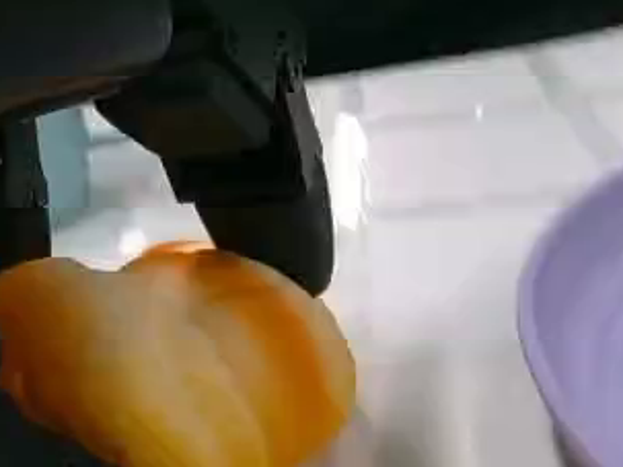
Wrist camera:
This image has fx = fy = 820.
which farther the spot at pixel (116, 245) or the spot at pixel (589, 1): spot at pixel (589, 1)
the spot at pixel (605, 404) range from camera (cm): 16.8
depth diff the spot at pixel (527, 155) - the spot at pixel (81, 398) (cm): 19.0
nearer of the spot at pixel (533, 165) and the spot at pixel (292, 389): spot at pixel (292, 389)
